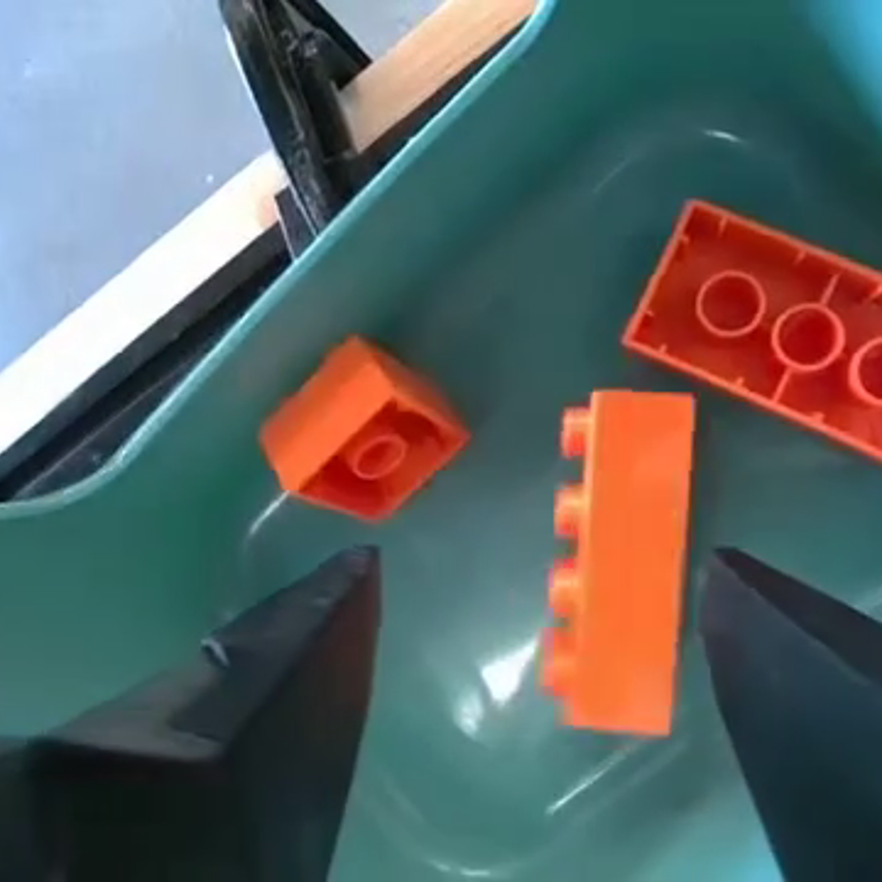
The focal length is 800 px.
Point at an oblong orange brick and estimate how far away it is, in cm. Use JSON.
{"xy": [625, 562], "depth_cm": 15.5}
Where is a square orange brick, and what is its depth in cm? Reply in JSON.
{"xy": [363, 429], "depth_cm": 17.5}
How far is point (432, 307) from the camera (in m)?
0.189
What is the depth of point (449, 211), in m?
0.166
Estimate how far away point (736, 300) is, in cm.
15.8
